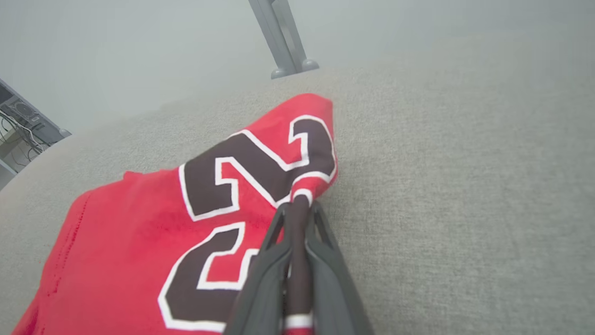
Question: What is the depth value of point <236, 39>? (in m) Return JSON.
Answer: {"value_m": 0.602}

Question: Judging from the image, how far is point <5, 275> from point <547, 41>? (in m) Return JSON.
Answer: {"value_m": 0.504}

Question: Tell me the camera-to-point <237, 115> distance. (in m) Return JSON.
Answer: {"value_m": 0.271}

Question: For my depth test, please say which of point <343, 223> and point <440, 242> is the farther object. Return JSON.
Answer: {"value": "point <343, 223>"}

